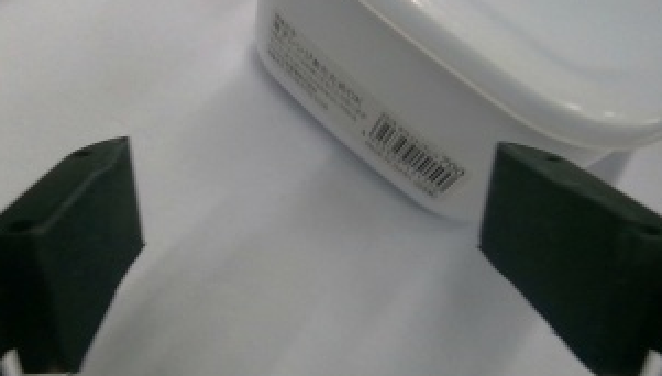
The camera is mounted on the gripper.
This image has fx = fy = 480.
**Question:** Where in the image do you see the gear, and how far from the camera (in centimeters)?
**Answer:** Not in the image

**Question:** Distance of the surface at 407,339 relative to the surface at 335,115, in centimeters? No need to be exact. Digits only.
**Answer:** 7

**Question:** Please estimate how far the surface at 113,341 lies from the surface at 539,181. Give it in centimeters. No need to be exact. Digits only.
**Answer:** 10

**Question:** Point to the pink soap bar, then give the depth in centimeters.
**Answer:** Not visible

